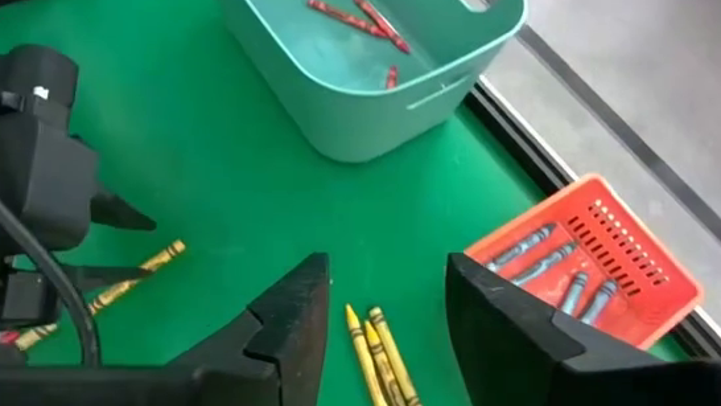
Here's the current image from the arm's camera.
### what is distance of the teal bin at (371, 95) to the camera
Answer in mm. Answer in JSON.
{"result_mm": 261}

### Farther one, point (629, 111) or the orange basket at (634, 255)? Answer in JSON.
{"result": "point (629, 111)"}

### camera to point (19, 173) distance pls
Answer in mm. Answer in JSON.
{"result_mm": 154}

